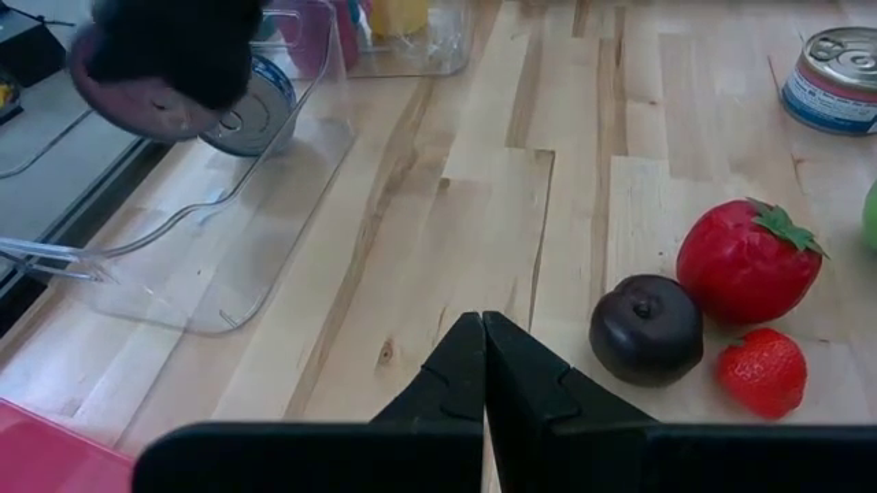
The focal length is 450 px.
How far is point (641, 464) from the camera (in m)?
0.04
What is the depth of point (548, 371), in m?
0.07
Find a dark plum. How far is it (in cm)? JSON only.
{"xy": [644, 326], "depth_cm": 22.1}
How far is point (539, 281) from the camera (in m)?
0.29
